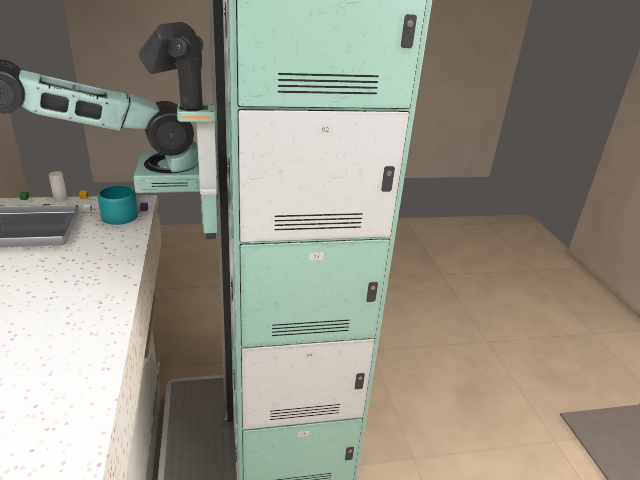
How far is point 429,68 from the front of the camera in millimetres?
3935

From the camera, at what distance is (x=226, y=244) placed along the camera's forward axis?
1503mm

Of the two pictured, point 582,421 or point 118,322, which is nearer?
point 118,322

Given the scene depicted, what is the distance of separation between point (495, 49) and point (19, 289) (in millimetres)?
3721

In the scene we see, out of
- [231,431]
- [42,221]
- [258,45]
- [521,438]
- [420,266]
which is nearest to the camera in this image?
[258,45]

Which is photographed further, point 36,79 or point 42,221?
point 42,221

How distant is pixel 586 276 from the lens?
3.211 m

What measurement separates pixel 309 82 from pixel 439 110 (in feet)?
10.983

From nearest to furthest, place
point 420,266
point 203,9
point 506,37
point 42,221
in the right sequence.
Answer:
point 42,221
point 420,266
point 203,9
point 506,37

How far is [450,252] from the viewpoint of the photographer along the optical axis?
3.355m

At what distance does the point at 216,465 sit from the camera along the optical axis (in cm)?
172.9

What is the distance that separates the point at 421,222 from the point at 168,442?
2409mm

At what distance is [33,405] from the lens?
97.8cm

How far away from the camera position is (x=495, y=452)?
204.0cm

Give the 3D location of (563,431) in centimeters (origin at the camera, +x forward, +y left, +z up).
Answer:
(215.3, -100.3, -78.9)

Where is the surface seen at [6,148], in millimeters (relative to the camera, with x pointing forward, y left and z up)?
(2164, 1298, 379)

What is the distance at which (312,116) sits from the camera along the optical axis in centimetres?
103.1

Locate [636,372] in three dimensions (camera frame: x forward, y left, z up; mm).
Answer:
(2491, -1508, -631)

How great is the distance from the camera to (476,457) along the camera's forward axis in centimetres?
201.5

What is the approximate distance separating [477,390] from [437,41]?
8.600ft

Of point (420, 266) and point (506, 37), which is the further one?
point (506, 37)

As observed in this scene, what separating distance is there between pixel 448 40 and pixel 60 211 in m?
3.161

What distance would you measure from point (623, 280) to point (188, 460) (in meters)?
2.542
